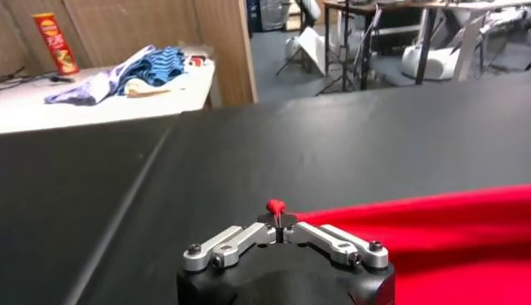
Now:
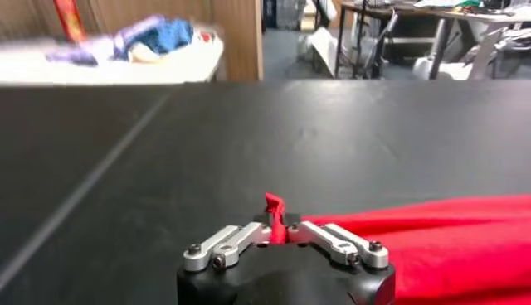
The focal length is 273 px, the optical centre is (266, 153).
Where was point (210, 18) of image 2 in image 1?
[198, 36]
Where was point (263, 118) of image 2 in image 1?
[263, 146]
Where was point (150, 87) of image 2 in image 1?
[151, 122]
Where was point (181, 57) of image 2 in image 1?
[176, 86]
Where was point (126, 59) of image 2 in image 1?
[123, 94]
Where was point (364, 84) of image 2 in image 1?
[356, 97]
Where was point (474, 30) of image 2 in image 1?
[458, 15]
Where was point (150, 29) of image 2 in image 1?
[143, 61]
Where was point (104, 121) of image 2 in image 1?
[112, 166]
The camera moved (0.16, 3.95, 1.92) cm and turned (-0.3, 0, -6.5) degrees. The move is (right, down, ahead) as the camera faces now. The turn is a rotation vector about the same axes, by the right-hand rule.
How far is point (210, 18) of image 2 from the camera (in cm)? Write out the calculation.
Same point in image 1: (198, 36)
Lens distortion: small
Corrected for the turn = (198, 36) rotated by (0.3, 0, 6.5) degrees = (212, 27)
Shift in y = 27 - 18 = 9 px, too small to triangulate
Depth ~ 125.3 cm
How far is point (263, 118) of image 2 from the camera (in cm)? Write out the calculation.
Same point in image 1: (263, 146)
Lens distortion: small
Corrected for the turn = (263, 146) rotated by (0.3, 0, 6.5) degrees = (264, 144)
Shift in y = 144 - 118 = 26 px
Pixels from centre = 144 - 153 = -9 px
Depth = (focal length * move down - pixels from centre * move ahead) / shift = (273 * 3.95 - (-9) * 1.92) / 26 = (1078.35 - (-17.28)) / 26 = 1095.63 / 26 = 42.1 cm
